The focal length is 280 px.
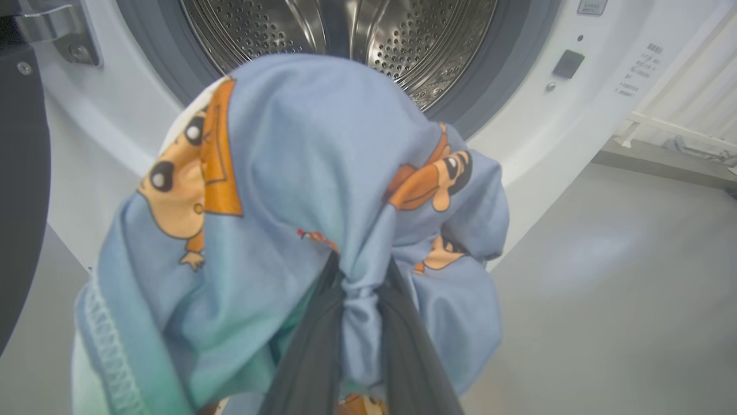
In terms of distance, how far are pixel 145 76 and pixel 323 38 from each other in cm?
37.0

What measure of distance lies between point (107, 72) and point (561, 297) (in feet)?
2.782

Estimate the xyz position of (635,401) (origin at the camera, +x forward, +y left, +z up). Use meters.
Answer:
(0.497, -0.509, -0.381)

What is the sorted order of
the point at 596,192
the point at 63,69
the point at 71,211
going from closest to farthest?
the point at 63,69 < the point at 71,211 < the point at 596,192

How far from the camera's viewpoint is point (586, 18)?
0.222 meters

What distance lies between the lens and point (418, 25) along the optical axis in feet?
1.718

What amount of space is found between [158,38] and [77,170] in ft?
0.490

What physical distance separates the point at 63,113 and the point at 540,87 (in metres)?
0.409

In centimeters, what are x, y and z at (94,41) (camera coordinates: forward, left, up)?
(19.3, 19.7, 11.5)

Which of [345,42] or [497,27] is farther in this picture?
[345,42]

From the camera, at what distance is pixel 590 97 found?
0.259 meters

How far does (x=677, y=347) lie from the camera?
60.6 centimetres

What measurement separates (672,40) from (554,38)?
0.336 feet

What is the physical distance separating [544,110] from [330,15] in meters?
0.395

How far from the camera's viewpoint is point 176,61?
0.212 metres

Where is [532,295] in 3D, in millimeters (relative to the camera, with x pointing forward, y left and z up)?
(628, -373, -215)

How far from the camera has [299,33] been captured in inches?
19.97

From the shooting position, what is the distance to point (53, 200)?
26.1 centimetres

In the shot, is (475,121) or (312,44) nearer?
(475,121)

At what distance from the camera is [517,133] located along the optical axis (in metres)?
0.297

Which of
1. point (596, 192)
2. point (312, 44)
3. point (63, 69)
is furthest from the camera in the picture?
point (596, 192)

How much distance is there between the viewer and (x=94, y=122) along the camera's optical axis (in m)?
0.225

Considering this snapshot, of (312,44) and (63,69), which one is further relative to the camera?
(312,44)
